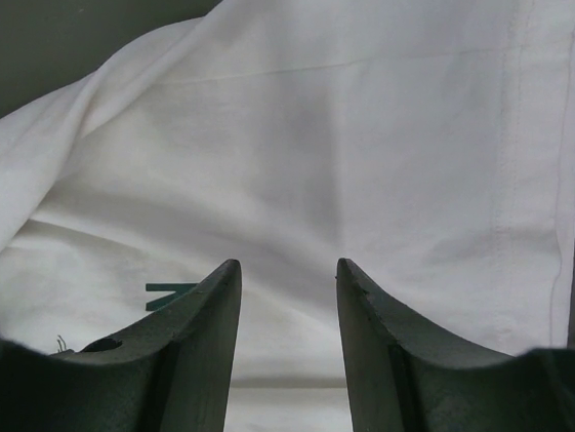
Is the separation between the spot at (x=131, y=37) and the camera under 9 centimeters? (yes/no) no
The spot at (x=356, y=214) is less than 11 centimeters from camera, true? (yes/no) no
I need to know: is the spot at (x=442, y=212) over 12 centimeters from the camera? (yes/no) yes
